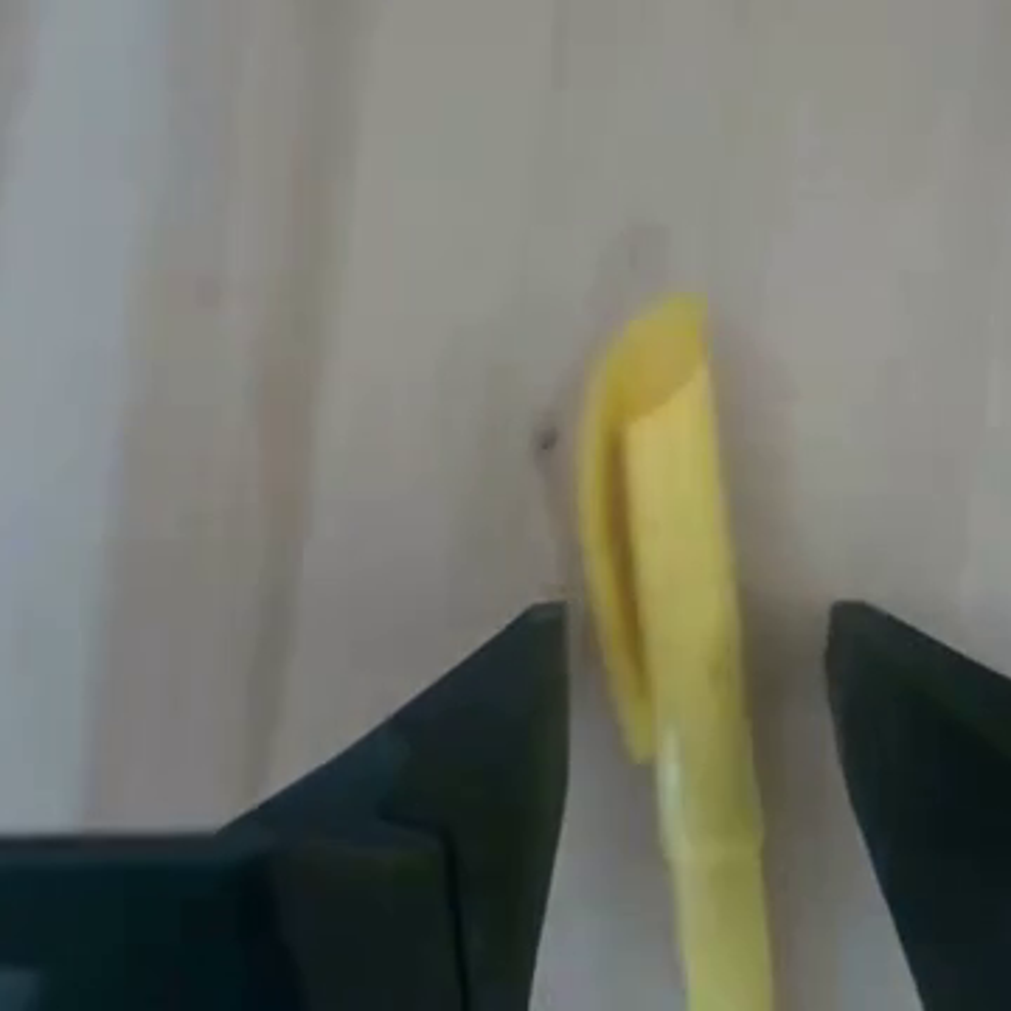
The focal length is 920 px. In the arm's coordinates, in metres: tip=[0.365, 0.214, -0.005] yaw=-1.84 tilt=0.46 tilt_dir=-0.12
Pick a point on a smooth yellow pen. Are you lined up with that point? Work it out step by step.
Smooth yellow pen: pixel (675, 647)
Going straight down, the gripper lands at: (701, 659)
Error right in the image ≈ -0.003 m
Error up in the image ≈ 0.001 m
Image right, in the arm's axes = (cos(yaw), sin(yaw)) = (cos(-1.84), sin(-1.84)) = (-0.266, -0.964)
Image up, in the arm's axes = (-sin(yaw), cos(yaw)) = (0.964, -0.266)
Move = error right × image right + error up × image up = -0.003 × (-0.266, -0.964) + 0.001 × (0.964, -0.266) = (0.002, 0.003) m
Goal = tip + move = (0.365, 0.214) + (0.002, 0.003) = (0.367, 0.217) m
Length of the move = √(0.002² + 0.003²) = 0.004 m
Lined up (within 0.02 m)? 0.004 < 0.02, so yes
